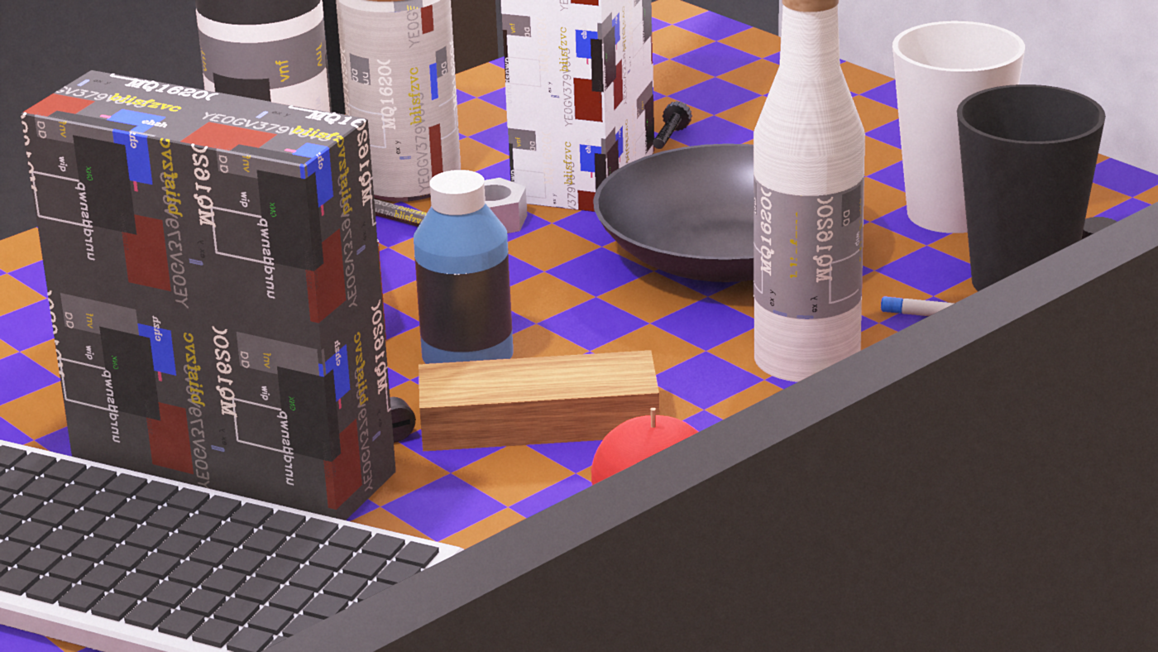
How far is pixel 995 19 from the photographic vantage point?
1.899 m

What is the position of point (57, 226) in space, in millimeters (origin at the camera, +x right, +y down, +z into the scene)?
(-265, -51, 1318)

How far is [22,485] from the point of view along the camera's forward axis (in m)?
1.340

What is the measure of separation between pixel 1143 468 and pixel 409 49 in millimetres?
821

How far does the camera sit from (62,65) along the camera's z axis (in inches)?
169.83

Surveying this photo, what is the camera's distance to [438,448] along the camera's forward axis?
1.389 meters

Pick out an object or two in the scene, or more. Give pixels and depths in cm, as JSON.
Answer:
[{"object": "box", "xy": [215, 289], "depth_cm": 128.8}, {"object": "bolt", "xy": [673, 122], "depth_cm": 172.9}]

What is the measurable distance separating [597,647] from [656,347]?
0.775 m

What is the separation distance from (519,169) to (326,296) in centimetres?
39.3

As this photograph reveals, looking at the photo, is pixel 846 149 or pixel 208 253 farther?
pixel 846 149

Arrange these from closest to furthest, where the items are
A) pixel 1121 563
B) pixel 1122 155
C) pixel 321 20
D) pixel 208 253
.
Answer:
pixel 1121 563 → pixel 208 253 → pixel 321 20 → pixel 1122 155

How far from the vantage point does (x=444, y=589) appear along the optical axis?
675 mm

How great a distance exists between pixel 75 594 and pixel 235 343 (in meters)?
0.148

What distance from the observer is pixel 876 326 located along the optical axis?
1.495 meters

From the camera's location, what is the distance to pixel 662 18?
6.319 feet

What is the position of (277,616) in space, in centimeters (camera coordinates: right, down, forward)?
(-14.3, 13.8, 122.7)

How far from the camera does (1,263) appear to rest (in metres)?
1.605

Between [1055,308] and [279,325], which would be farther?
[279,325]
